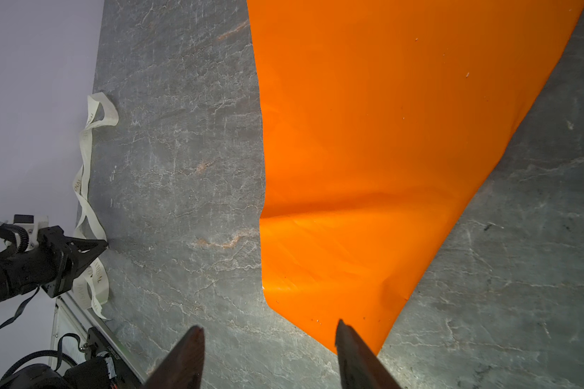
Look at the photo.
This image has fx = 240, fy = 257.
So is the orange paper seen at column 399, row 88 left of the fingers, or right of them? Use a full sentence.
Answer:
Measured against the claw, the orange paper seen at column 399, row 88 lies right.
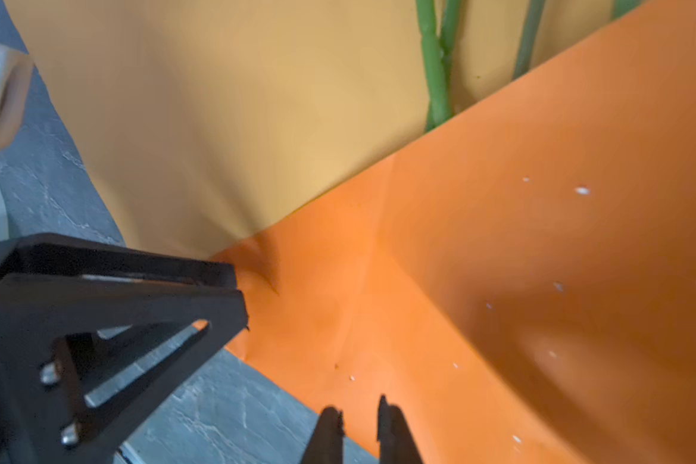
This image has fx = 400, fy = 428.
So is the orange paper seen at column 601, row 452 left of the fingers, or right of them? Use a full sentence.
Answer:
Measured against the claw, the orange paper seen at column 601, row 452 lies right.
